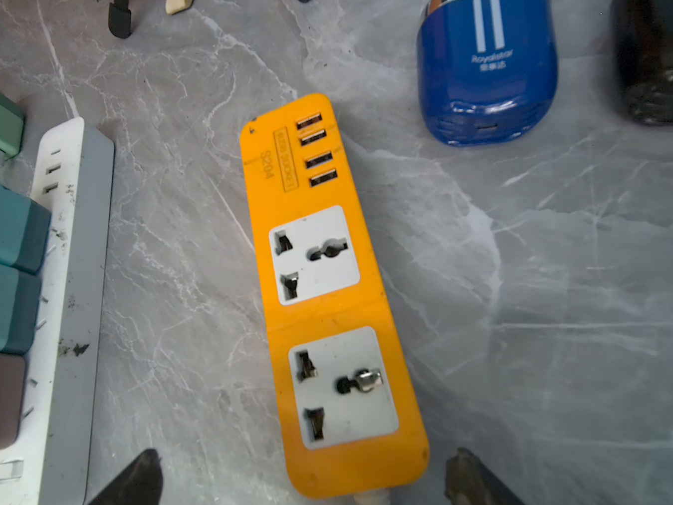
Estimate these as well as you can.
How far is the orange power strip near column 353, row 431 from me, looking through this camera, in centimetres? 11.4
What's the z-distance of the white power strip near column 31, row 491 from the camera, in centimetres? 15.2
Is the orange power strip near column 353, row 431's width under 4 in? Yes
